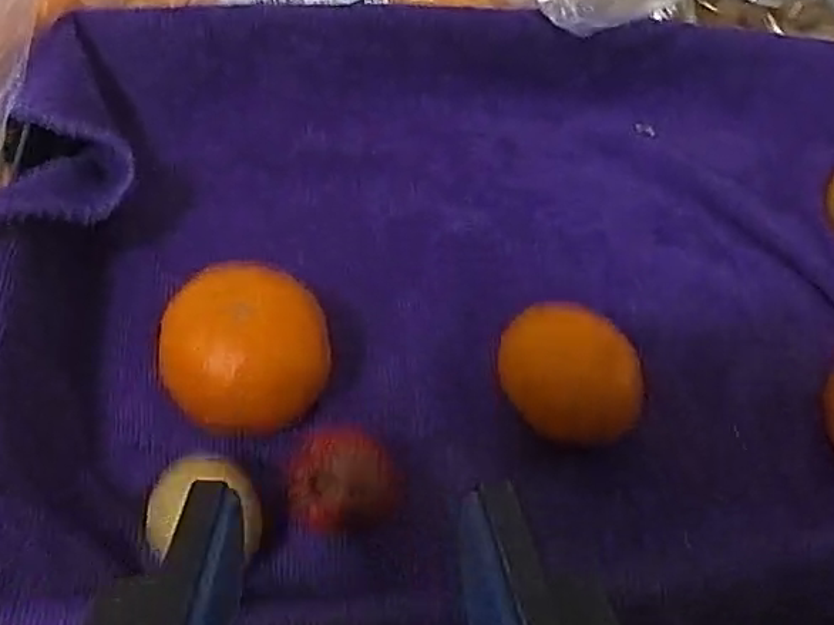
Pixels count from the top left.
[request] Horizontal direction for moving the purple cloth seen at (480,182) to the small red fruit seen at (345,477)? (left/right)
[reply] Left
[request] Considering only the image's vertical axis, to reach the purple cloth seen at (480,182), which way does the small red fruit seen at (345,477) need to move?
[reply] Up
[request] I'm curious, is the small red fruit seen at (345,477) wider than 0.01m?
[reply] Yes
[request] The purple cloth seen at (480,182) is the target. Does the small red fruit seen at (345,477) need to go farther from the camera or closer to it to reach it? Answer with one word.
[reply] Farther
